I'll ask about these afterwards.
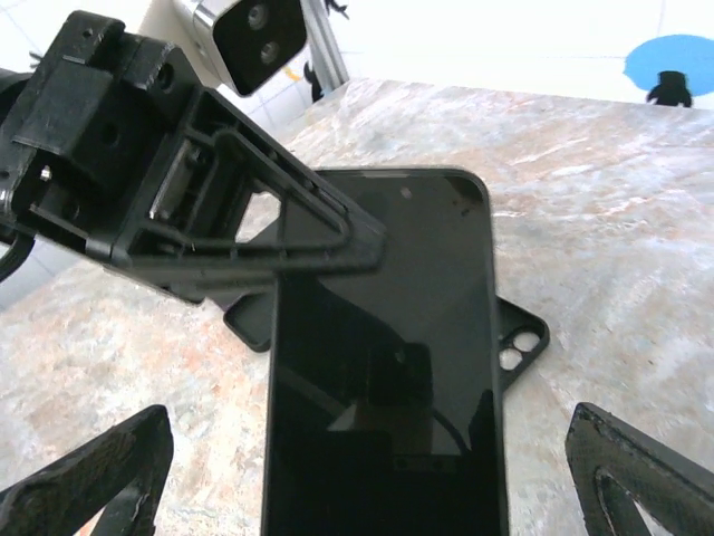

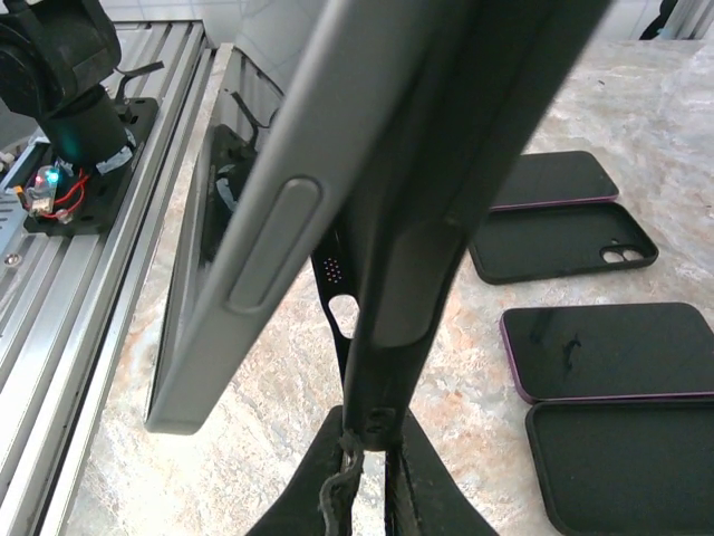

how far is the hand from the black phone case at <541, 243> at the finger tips The gap is 12 in.
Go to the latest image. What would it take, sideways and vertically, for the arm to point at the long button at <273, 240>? Go 1 in left and 2 in up.
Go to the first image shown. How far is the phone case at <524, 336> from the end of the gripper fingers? Around 9 in, I'd say.
